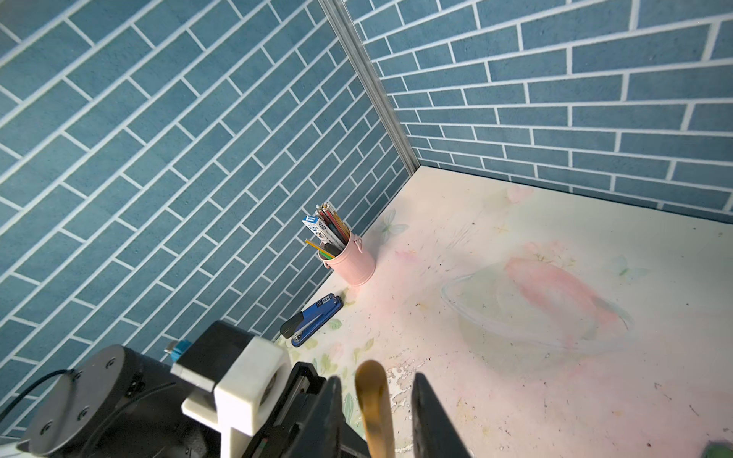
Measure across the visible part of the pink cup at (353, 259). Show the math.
Real span ≈ 8.5 cm
Edge pixels: (336, 272), (366, 251)
Span in the image = sqrt((366 - 336)^2 + (272 - 251)^2) = 37 px
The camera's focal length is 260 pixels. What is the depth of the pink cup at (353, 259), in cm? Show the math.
Depth = focal length * real span / span in the image = 260 * 8.5 / 37 = 59.7 cm
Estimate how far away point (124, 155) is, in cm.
44.9
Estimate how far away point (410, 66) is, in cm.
55.6
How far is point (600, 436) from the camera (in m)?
0.307
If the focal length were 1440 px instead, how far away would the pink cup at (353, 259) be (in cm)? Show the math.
Depth = focal length * real span / span in the image = 1440 * 8.5 / 37 = 330.8 cm
